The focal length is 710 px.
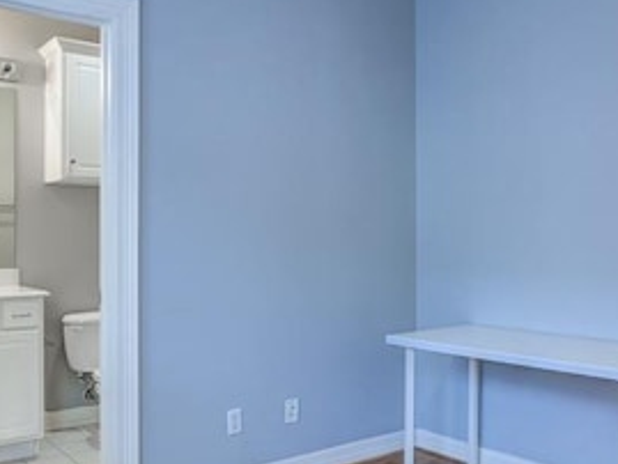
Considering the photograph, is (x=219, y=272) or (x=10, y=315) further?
(x=10, y=315)

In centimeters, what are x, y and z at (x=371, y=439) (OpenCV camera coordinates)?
(33, 109, 367)

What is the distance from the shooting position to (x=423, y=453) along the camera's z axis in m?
3.73

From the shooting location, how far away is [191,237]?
3050mm

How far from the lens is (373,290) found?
12.1 ft

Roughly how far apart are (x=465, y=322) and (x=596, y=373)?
1.24 m

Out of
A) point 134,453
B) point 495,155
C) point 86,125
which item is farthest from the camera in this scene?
point 86,125

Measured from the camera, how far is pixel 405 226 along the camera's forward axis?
3841 mm

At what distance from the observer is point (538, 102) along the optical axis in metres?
3.26

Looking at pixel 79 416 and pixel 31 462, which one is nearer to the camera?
pixel 31 462

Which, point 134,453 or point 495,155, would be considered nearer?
point 134,453

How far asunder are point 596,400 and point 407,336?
2.81 feet

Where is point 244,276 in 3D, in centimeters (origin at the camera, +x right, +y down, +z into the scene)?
(-28, 21, 321)

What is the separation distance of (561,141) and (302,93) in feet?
4.00

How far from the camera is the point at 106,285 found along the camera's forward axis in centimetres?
285

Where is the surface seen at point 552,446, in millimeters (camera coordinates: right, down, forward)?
(1118, 985, 3169)

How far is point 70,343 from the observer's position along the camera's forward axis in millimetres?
4265

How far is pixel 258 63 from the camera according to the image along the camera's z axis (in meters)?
3.27

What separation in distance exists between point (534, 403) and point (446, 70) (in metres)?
1.74

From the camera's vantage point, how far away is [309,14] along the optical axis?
11.3 feet

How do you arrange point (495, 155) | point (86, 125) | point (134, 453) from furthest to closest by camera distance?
point (86, 125)
point (495, 155)
point (134, 453)

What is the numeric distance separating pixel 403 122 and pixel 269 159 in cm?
91

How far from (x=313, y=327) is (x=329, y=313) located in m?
0.12
